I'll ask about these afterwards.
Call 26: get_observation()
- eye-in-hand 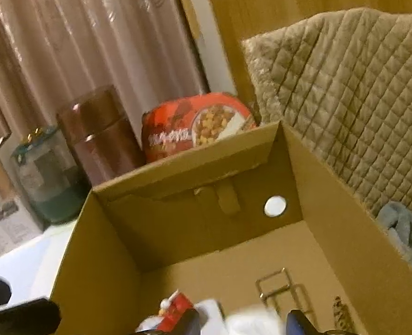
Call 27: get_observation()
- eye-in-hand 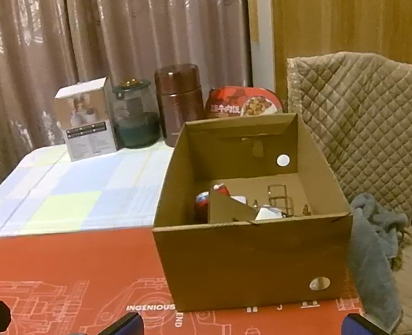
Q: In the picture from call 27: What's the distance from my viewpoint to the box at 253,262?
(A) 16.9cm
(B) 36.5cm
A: (B) 36.5cm
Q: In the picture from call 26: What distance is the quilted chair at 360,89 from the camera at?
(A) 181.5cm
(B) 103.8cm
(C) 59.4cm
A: (C) 59.4cm
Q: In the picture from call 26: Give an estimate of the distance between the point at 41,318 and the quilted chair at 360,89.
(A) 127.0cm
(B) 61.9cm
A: (B) 61.9cm
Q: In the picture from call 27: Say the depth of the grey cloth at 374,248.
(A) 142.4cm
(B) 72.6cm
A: (B) 72.6cm
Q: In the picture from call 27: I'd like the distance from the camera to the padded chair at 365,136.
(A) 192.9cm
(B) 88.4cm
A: (B) 88.4cm
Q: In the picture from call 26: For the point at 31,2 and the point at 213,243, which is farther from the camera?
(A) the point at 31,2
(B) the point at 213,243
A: (A) the point at 31,2
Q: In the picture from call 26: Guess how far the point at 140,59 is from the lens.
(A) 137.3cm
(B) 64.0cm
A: (A) 137.3cm
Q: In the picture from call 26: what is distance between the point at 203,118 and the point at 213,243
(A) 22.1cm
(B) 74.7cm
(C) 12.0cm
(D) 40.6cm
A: (A) 22.1cm
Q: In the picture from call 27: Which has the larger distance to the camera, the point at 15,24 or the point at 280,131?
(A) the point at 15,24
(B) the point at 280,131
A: (A) the point at 15,24
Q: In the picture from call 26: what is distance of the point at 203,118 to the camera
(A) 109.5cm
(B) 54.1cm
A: (B) 54.1cm
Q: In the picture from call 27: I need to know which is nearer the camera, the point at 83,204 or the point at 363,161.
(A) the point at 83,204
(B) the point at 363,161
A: (A) the point at 83,204
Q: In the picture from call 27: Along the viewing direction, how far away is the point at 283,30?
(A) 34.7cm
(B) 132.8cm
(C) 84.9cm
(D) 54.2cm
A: (C) 84.9cm
